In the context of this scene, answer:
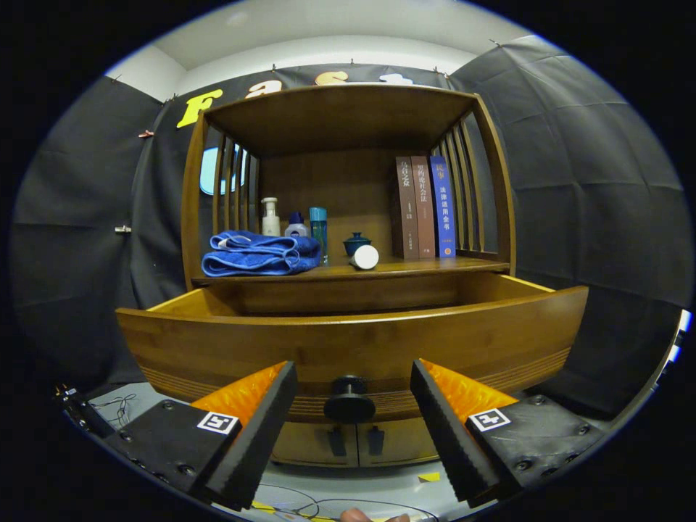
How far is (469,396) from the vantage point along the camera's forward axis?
0.084 m

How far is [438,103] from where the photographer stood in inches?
13.93

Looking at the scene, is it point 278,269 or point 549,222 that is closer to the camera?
point 278,269

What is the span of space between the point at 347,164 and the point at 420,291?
473 mm

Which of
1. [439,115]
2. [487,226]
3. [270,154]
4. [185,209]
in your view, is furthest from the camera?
[487,226]

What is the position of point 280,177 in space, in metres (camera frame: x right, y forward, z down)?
(-0.207, 0.663, -0.293)

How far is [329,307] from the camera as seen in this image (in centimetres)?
46.2

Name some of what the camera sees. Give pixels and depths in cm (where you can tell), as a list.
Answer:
- countertop (407,269): 34.9 cm
- small blue lidded pot (356,243)
- folded blue towel (261,254): 34.9 cm

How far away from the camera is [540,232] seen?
0.682 metres

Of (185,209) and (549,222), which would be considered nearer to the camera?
(185,209)

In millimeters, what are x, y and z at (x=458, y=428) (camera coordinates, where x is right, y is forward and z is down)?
(41, 60, 71)

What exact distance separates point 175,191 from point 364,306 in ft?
3.864

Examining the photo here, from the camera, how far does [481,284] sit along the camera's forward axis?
36.9 cm

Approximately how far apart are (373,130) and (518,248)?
75.5 centimetres

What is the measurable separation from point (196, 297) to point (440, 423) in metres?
0.368

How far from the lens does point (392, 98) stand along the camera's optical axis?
357 mm

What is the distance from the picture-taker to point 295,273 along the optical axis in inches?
14.02

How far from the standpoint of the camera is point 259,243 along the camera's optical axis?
14.90 inches
